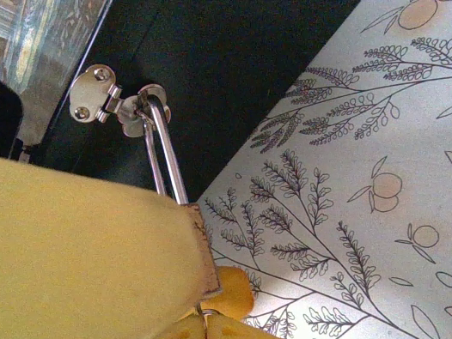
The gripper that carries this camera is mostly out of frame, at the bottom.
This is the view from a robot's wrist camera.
(1) how far left right up down to get on the hasp at pixel 95,90
Answer in m.
Solution: 0.040 left, 0.058 up
(2) How far must the end effector move forward until its tips are level with the hasp at pixel 95,90? Answer in m.
Solution: 0.063
